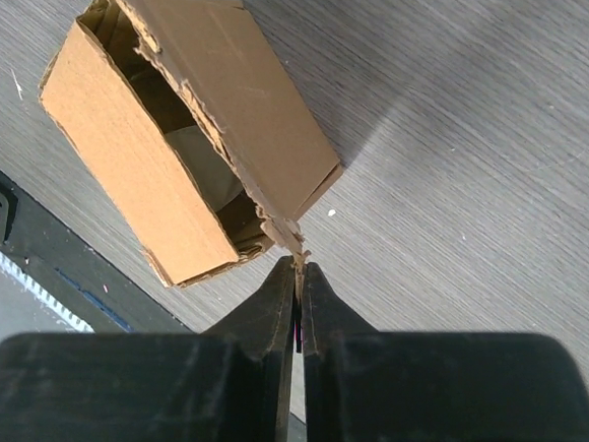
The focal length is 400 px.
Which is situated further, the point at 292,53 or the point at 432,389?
the point at 292,53

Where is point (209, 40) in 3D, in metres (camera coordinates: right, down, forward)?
(-0.035, -0.074, 0.163)

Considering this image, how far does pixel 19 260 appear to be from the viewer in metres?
0.431

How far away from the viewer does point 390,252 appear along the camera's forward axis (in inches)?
10.01

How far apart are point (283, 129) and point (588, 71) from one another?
142 millimetres

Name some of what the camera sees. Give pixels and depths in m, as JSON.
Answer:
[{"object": "paper box", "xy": [182, 137], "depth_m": 0.159}]

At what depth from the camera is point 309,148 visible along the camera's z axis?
8.19 inches

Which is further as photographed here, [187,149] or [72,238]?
[72,238]

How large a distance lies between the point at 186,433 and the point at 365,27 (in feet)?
0.705

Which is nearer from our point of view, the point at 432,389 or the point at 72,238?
the point at 432,389

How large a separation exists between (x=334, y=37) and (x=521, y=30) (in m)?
0.091

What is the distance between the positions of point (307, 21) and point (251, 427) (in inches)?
8.36

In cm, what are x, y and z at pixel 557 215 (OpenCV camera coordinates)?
(13.9, -0.3, 20.5)

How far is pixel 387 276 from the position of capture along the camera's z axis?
0.862 feet

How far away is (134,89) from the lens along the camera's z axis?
0.149m

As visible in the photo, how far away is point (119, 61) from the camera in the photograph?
15.0cm

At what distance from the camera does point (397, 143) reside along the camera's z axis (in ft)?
0.732

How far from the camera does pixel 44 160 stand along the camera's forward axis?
1.154 feet
